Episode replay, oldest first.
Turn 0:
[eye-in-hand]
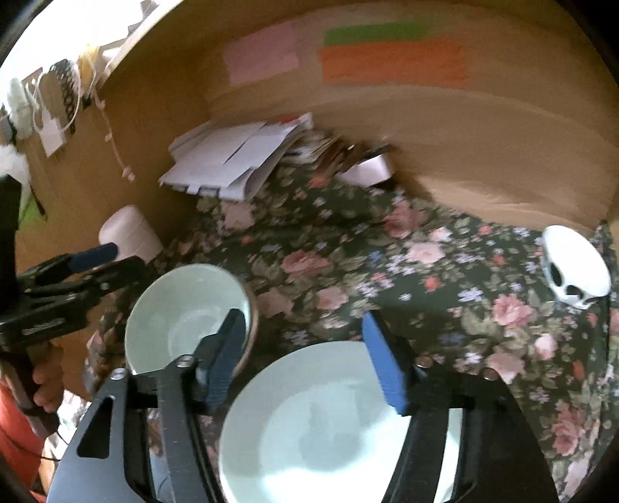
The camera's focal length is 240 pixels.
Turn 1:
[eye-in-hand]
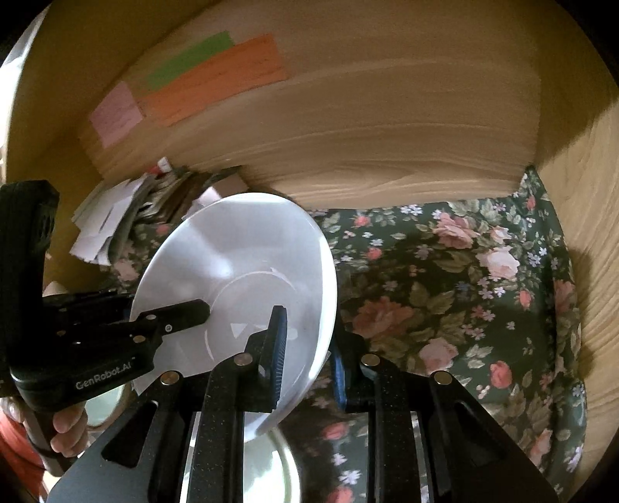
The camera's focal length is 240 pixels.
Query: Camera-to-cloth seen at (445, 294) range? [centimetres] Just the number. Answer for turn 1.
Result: 20.9
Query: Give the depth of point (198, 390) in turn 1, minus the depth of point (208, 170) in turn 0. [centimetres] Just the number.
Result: -21.4
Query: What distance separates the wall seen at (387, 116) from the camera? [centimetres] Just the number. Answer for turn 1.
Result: 22.6
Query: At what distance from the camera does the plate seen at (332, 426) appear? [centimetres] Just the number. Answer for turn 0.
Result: 16.3
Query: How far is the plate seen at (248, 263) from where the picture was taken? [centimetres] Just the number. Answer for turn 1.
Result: 16.8
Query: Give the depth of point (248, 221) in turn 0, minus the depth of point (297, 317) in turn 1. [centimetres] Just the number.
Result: 19.8
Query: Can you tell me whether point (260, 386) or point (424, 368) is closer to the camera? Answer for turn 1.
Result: point (260, 386)
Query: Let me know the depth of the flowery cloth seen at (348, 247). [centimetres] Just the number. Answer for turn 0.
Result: 31.5
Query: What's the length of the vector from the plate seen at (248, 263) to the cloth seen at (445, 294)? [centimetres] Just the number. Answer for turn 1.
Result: 19.1
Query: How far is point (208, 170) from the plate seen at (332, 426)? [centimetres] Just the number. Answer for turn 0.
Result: 31.9
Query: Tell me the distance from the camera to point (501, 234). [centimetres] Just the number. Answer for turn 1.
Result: 23.4
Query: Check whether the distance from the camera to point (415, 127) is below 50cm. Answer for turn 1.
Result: Yes.
